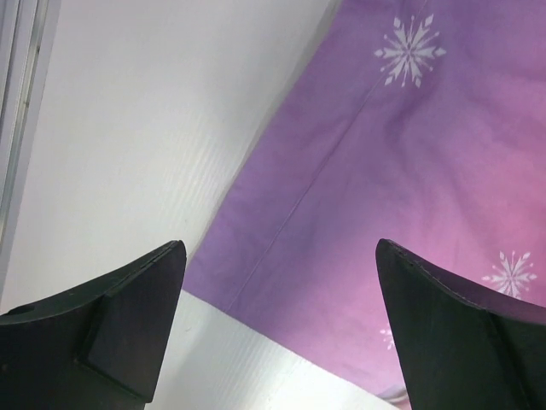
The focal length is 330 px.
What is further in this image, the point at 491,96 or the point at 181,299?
the point at 181,299

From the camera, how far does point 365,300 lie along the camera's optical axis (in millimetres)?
271

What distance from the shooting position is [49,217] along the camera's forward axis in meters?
0.284

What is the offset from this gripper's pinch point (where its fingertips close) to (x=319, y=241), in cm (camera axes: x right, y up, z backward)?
(3.2, -0.9, -11.0)

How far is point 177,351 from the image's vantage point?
0.312 m

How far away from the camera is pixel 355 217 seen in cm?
25.0

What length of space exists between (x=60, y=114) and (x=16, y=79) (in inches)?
1.62

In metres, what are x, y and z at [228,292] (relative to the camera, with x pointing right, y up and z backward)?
(-0.042, -0.074, -0.283)

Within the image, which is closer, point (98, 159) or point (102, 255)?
point (98, 159)

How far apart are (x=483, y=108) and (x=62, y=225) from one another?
1.106ft

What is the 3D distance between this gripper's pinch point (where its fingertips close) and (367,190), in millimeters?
117

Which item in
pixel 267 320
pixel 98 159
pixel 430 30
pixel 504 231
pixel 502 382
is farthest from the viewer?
pixel 267 320

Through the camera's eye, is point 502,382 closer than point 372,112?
Yes

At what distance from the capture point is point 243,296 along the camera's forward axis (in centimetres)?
28.3

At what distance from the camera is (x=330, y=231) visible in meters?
0.256

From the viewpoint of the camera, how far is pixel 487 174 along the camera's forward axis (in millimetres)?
228

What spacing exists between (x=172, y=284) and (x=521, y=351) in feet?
0.375

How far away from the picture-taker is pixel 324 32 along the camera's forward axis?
0.699 feet

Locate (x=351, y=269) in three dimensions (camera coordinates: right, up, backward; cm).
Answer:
(5.9, -5.1, -26.4)

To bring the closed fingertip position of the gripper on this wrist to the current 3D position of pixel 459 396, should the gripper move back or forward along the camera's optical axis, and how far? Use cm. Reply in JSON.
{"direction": "back", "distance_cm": 6.8}

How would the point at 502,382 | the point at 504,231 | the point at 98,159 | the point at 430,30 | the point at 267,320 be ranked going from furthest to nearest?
the point at 267,320
the point at 98,159
the point at 504,231
the point at 430,30
the point at 502,382

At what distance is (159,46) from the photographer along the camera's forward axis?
23.0cm

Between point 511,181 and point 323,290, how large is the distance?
0.516ft

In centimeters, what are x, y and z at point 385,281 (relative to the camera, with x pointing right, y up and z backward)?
(4.4, -3.1, -13.7)

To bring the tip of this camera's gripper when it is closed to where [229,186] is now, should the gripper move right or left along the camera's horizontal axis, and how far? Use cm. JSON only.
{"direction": "left", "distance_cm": 3.7}

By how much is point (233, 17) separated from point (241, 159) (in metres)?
0.094

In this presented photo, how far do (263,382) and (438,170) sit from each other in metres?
0.242
